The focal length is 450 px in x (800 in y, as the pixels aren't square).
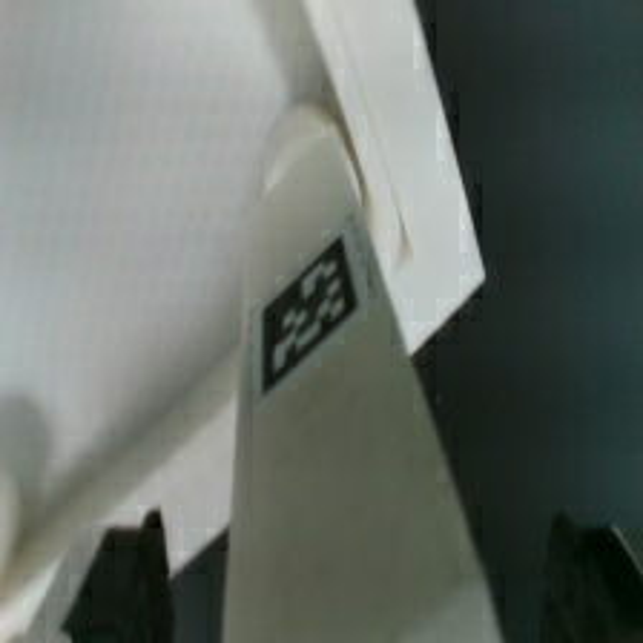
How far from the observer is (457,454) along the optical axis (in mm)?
220

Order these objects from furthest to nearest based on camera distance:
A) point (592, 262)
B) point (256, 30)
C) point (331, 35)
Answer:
1. point (592, 262)
2. point (256, 30)
3. point (331, 35)

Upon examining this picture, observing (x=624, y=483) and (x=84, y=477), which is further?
(x=624, y=483)

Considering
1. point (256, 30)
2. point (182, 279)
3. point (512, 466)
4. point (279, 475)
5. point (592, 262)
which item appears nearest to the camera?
point (279, 475)

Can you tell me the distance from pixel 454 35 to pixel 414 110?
0.04m

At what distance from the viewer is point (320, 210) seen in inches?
4.26

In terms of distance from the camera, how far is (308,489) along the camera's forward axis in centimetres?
6.2

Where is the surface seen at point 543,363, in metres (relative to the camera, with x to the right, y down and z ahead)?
(0.101, 0.012, 0.211)

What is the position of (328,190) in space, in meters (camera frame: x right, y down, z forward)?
(0.001, -0.017, 0.111)

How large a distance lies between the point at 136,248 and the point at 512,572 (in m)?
0.21

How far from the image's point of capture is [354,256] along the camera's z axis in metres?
0.09

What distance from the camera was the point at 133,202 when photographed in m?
0.17

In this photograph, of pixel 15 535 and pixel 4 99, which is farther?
pixel 15 535

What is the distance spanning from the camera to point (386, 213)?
0.500ft

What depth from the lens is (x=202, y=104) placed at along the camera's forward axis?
16.3 centimetres

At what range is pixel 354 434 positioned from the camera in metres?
0.06

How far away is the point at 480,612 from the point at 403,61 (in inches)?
4.50

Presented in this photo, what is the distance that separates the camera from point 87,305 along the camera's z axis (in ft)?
0.58

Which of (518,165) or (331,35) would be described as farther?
(518,165)

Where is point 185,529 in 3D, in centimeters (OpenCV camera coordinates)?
(-5.6, 4.8, 18.1)

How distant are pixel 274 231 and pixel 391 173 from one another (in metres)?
0.05

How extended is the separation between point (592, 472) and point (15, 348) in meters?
0.27

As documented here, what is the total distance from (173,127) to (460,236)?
0.10m
